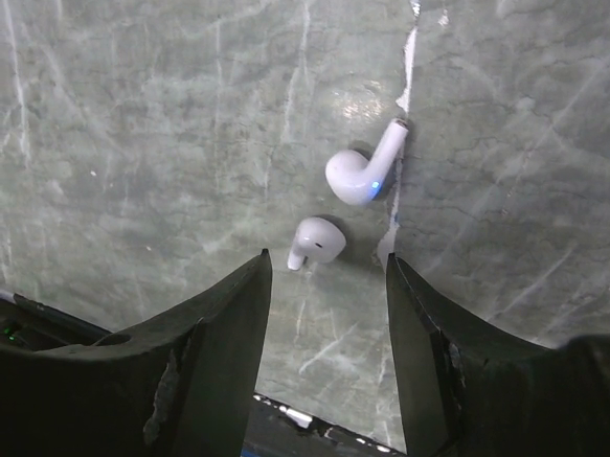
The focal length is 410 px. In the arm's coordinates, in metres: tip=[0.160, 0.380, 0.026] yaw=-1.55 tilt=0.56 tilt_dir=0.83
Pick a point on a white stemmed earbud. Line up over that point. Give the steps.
White stemmed earbud: pixel (319, 241)
Going straight down, the gripper lands at: (332, 259)
Offset right in the image: about -0.004 m
Offset up in the image: about 0.008 m
Image right, in the arm's axes = (cos(yaw), sin(yaw)) = (cos(-1.55), sin(-1.55)) = (0.021, -1.000)
Image up, in the arm's axes = (-sin(yaw), cos(yaw)) = (1.000, 0.021)
Move = offset right * image right + offset up * image up = -0.004 * (0.021, -1.000) + 0.008 * (1.000, 0.021) = (0.008, 0.004) m
Target = tip + move = (0.160, 0.380) + (0.008, 0.004) = (0.168, 0.384) m
Distance to move = sqrt(0.008^2 + 0.004^2) = 0.009 m
Already lined up (within 0.02 m)? 0.009 < 0.02, so yes
